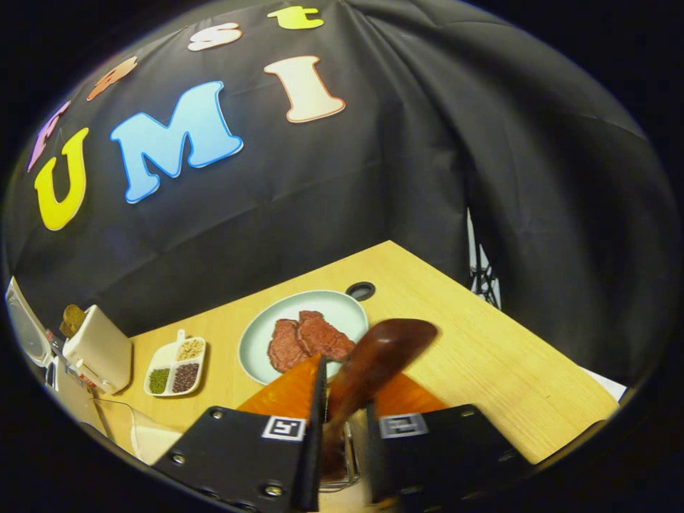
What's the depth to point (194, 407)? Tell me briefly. Point (194, 407) is at a depth of 0.210 m.
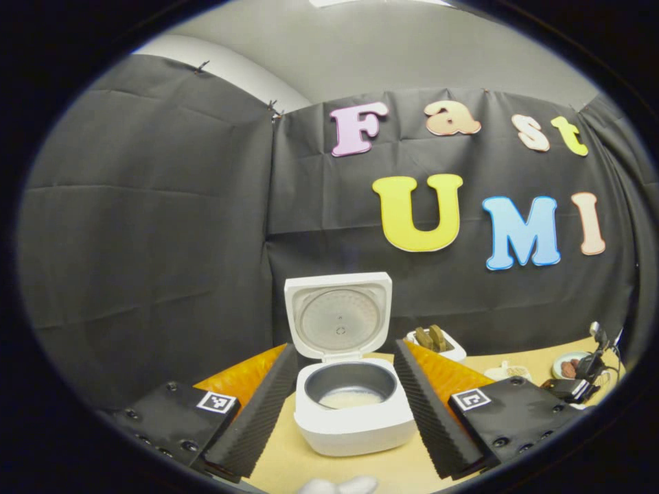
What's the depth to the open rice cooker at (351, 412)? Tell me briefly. The open rice cooker at (351, 412) is at a depth of 0.312 m.
